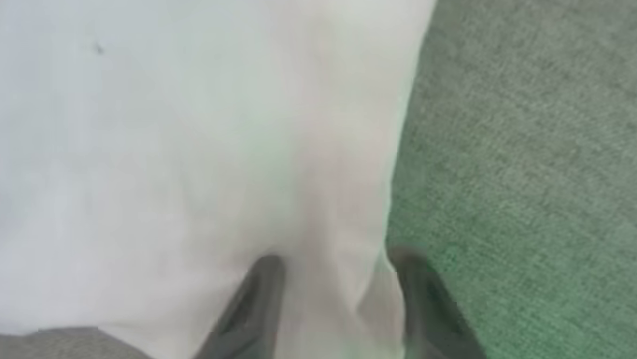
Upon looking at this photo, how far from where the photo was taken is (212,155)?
103 mm

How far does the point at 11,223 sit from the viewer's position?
108 mm

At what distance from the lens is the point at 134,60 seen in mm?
102

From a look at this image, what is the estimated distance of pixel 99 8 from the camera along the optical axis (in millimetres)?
101

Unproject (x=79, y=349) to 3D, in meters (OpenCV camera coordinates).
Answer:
(-0.058, 0.042, 0.115)

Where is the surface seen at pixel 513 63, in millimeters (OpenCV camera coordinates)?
(38, -23, 91)

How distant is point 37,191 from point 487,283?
10.2cm

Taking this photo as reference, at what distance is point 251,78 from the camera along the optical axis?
0.325ft

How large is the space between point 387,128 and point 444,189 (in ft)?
0.057

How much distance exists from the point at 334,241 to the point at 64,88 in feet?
0.223

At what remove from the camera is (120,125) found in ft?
0.342

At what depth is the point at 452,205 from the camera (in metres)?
0.096

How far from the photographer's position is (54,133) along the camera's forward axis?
105 mm

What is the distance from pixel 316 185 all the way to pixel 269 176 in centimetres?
1.0

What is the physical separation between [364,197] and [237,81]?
0.036 metres

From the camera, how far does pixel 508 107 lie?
0.092 meters

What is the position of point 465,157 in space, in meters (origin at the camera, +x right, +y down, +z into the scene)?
(0.030, -0.004, 0.094)

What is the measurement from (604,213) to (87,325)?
4.69 inches
